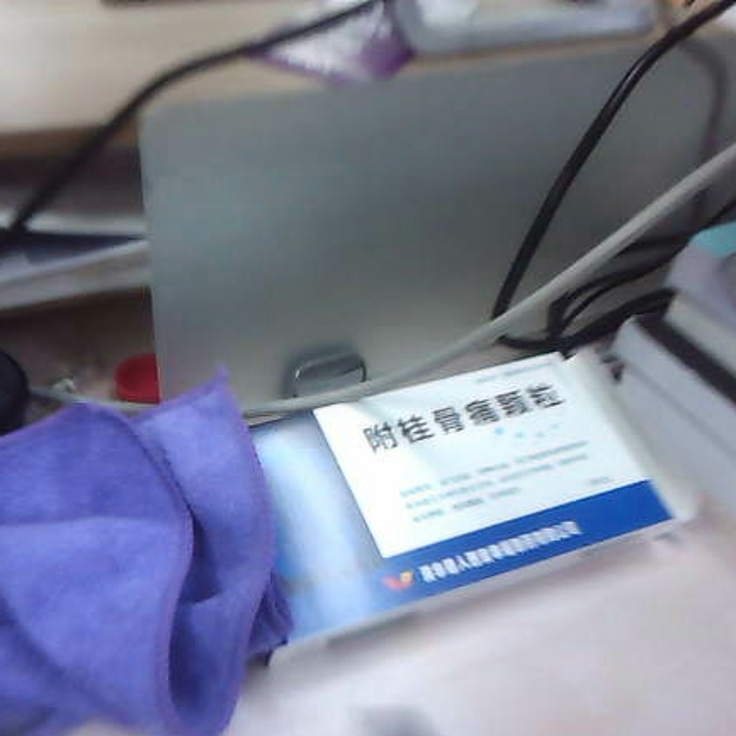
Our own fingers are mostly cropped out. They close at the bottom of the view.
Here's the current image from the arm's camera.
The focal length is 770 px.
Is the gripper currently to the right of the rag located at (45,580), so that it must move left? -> yes
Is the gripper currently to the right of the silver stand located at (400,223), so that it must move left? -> no
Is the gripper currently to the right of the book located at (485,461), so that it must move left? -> no
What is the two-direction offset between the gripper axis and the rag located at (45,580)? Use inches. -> The alignment correction needed for the rag located at (45,580) in the gripper's frame is 2.9 inches to the left and 4.0 inches down.
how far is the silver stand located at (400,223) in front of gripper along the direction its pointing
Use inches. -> That'd be 11.5 inches.
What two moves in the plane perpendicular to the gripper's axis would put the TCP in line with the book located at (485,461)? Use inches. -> It's 3.9 inches to the right and 4.1 inches down in the gripper's frame.
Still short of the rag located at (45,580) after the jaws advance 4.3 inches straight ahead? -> yes
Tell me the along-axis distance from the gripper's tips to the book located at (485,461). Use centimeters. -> 22.1 centimeters ahead.
